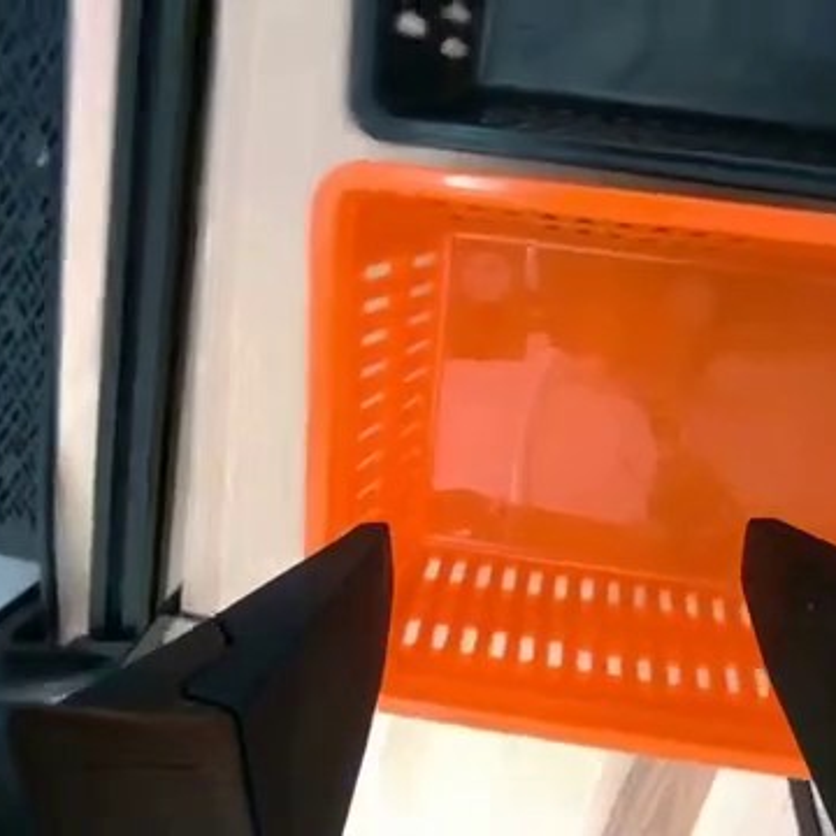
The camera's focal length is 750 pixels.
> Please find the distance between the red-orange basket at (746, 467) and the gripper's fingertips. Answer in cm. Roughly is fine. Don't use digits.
Thirteen centimetres
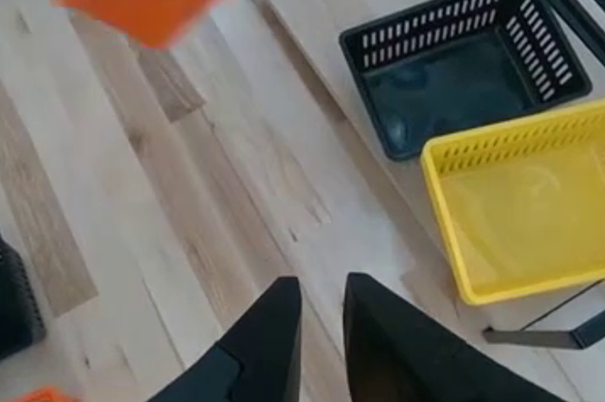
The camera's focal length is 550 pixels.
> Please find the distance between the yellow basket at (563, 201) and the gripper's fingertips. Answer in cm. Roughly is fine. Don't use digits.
Thirty-six centimetres
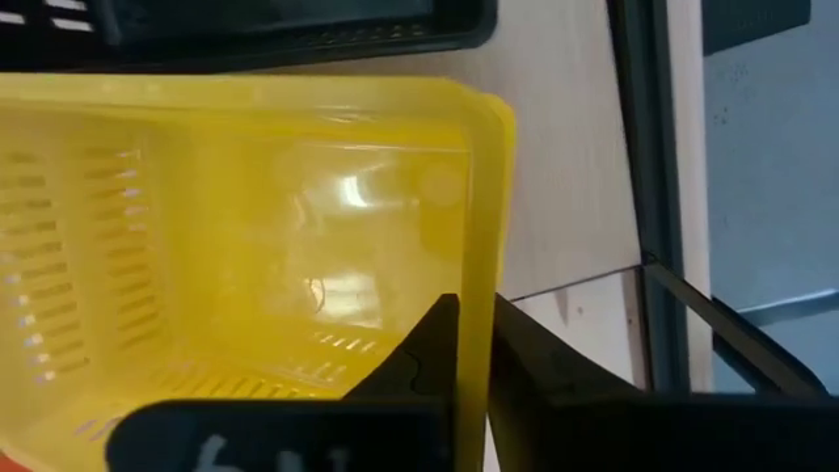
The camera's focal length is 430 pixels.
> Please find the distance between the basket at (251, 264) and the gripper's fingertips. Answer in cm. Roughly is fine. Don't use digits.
Ten centimetres
